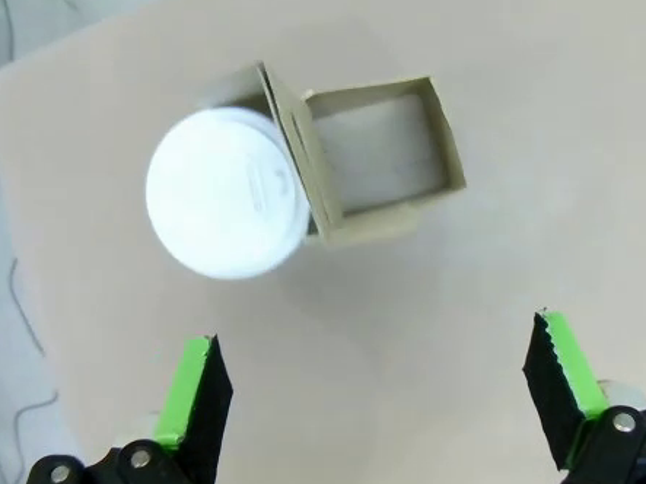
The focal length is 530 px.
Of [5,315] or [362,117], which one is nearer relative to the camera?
[362,117]

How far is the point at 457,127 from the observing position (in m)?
0.43

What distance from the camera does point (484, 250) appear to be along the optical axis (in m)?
0.43

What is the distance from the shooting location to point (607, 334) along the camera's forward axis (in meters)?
0.42

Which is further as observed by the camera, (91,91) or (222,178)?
(91,91)

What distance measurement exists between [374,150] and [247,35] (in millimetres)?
153

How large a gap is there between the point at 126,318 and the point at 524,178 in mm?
380

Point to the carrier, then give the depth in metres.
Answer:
(376, 156), 0.436 metres

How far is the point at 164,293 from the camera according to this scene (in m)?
0.47

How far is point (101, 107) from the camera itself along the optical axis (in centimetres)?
46.2

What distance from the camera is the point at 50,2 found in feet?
4.51

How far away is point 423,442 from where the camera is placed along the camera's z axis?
44.9cm

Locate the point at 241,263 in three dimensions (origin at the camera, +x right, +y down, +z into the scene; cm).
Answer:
(-4.3, 1.1, 27.7)

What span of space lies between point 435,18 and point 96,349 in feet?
1.44

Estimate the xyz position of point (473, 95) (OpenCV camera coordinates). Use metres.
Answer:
(0.127, -0.123, 0.422)

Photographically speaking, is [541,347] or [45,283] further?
[45,283]

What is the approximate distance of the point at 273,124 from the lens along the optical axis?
0.885ft

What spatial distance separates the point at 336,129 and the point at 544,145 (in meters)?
0.18
